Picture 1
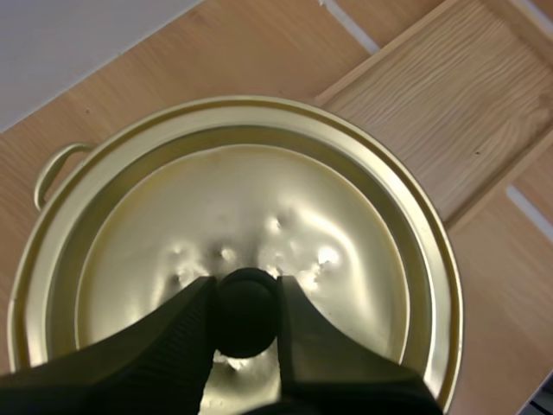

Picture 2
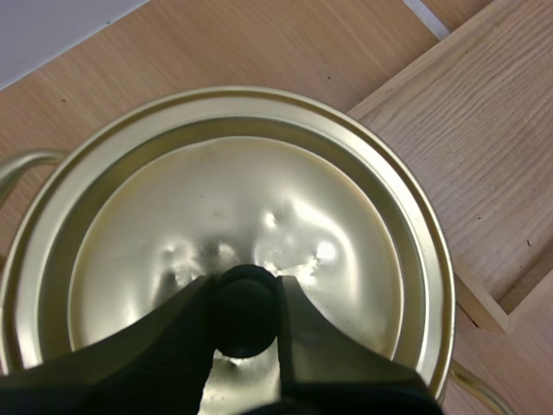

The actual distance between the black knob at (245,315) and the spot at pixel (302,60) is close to 18 cm.
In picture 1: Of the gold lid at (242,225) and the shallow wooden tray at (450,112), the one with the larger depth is the shallow wooden tray.
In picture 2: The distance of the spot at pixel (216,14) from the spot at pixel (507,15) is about 21 cm.
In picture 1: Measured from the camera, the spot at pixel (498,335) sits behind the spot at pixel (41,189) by 9 cm.
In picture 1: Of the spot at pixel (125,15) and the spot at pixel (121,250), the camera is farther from the spot at pixel (125,15).
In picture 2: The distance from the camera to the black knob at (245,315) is 11 cm.
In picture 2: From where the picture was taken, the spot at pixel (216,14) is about 23 cm away.
